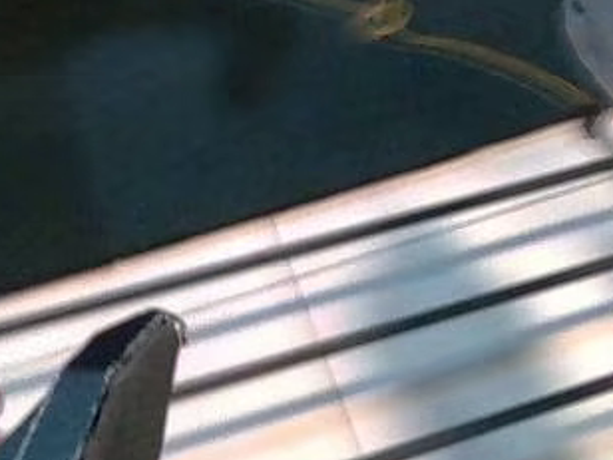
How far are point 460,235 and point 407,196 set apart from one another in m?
0.07

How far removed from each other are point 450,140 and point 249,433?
384mm

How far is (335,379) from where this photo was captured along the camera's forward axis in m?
0.75

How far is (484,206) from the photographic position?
840 mm

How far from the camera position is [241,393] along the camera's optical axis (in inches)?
29.61

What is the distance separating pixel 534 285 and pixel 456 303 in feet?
0.26

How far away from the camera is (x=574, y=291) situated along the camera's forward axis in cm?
77.9

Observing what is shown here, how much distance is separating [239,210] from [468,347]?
28.0 centimetres

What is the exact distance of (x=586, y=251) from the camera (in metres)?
0.80

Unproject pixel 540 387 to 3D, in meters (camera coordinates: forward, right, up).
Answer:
(0.728, 0.215, -0.145)

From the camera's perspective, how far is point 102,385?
3.36 inches

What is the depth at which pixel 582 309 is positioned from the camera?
76.9cm

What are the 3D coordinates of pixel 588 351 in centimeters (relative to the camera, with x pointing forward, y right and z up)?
(74.3, 26.6, -11.4)

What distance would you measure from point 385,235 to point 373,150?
108mm

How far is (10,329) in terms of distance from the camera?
80.3 cm

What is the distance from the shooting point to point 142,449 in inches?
3.71

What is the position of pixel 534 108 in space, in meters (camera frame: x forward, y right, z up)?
(0.899, 0.259, 0.139)

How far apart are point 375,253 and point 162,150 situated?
0.891 ft
